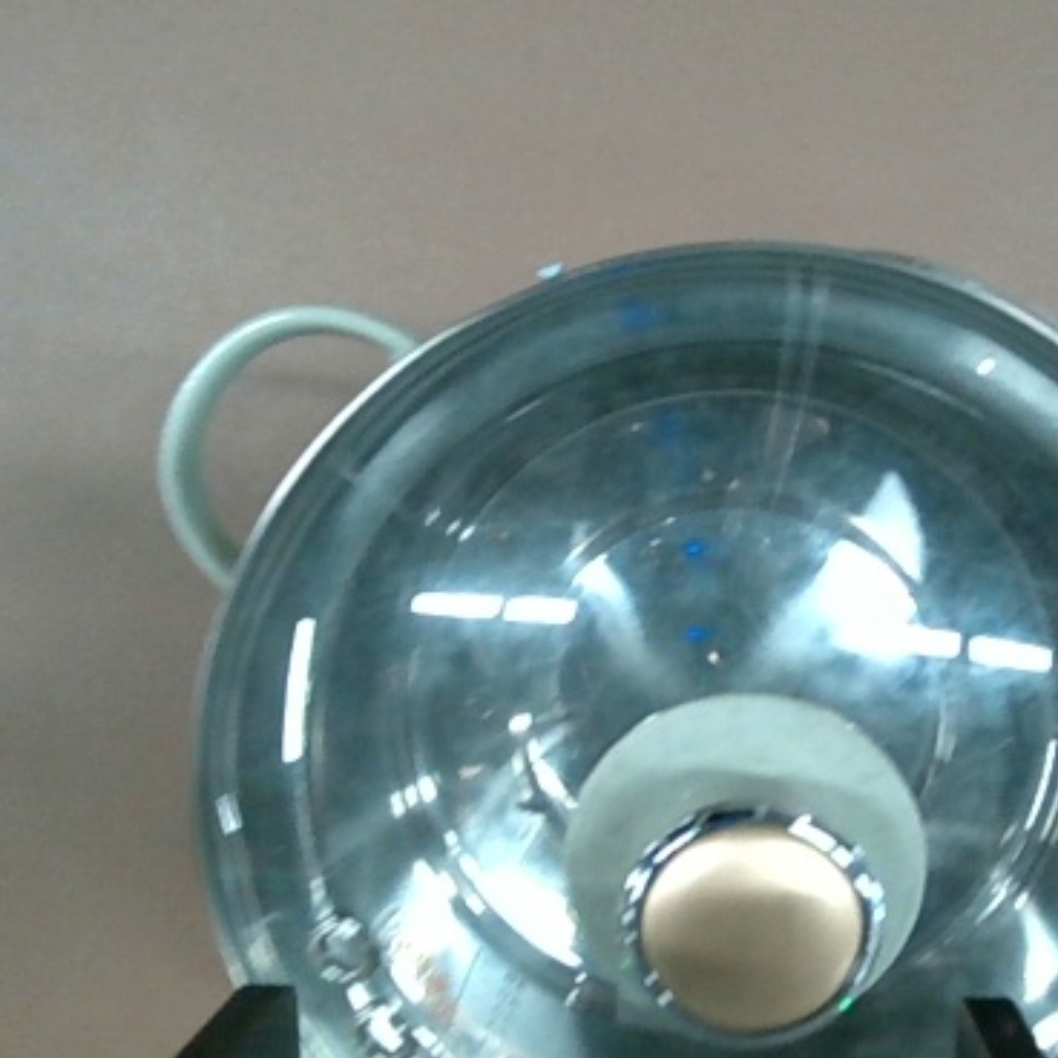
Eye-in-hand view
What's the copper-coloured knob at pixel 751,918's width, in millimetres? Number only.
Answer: 37
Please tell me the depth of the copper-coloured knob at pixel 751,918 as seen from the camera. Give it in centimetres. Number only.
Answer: 18.3
